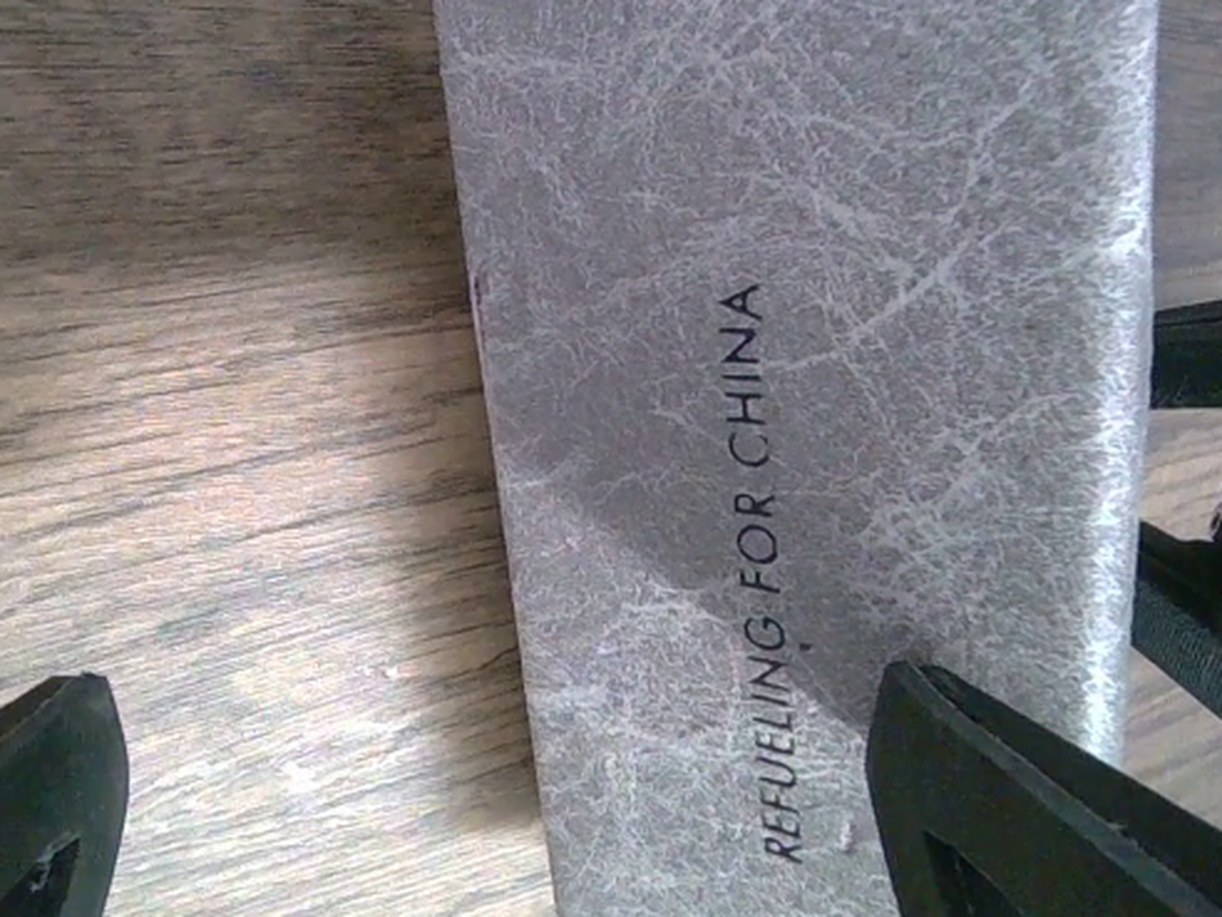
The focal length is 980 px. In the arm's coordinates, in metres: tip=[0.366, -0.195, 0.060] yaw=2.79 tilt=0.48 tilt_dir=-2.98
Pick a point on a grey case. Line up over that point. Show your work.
Grey case: pixel (798, 36)
Going straight down, the gripper lands at: (348, 546)
Error right in the picture ≈ 0.026 m
Error up in the picture ≈ 0.065 m
Picture right, in the arm's axes = (cos(yaw), sin(yaw)) = (cos(2.79), sin(2.79)) = (-0.939, 0.344)
Picture up, in the arm's axes = (-sin(yaw), cos(yaw)) = (-0.344, -0.939)
Move = error right × picture right + error up × picture up = 0.026 × (-0.939, 0.344) + 0.065 × (-0.344, -0.939) = (-0.047, -0.052) m
New position = tip + move = (0.366, -0.195) + (-0.047, -0.052) = (0.319, -0.247) m
Length of the move = √((-0.047)² + (-0.052)²) = 0.070 m
Lined up before moving (within 0.02 m)? 0.070 ≥ 0.02, so no
